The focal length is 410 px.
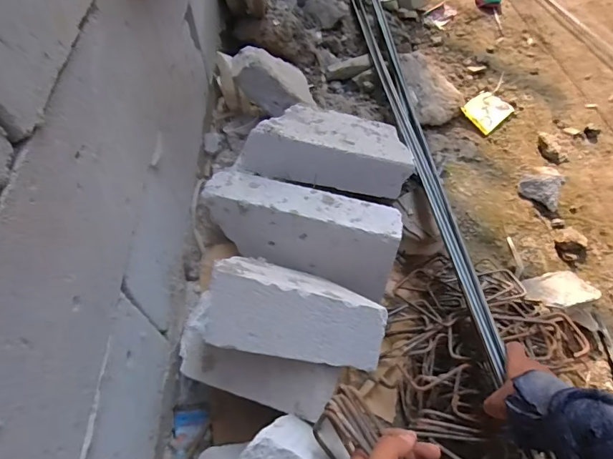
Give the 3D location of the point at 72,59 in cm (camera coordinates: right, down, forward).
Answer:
(-21.1, -15.3, 37.1)

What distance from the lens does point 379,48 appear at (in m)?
1.054

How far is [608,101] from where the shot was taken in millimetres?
1031

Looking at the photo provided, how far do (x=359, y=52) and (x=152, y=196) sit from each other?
2.712 ft

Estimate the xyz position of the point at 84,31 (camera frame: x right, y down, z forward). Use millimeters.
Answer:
(-212, -190, 393)

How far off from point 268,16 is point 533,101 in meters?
0.722

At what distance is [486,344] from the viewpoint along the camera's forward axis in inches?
20.87

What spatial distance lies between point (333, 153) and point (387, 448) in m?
0.464

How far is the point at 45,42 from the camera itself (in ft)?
1.087

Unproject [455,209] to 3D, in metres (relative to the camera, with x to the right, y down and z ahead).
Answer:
(0.307, -0.042, 0.845)

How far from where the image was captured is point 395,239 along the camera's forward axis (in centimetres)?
57.7

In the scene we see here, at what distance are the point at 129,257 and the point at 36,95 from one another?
21.9cm

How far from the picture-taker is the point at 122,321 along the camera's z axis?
46.4 centimetres

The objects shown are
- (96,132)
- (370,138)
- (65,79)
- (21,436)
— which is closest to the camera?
(21,436)

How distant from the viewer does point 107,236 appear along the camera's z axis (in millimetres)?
430

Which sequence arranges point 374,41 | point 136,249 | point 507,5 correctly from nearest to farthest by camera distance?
point 136,249 < point 374,41 < point 507,5

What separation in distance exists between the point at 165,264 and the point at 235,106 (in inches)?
19.16

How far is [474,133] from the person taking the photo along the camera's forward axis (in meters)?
0.980

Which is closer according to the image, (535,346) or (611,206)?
(535,346)

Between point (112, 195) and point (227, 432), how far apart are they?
0.382 meters

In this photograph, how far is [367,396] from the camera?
0.642 metres

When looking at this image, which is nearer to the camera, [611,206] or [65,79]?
[65,79]

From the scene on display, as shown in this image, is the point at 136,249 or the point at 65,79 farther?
the point at 136,249
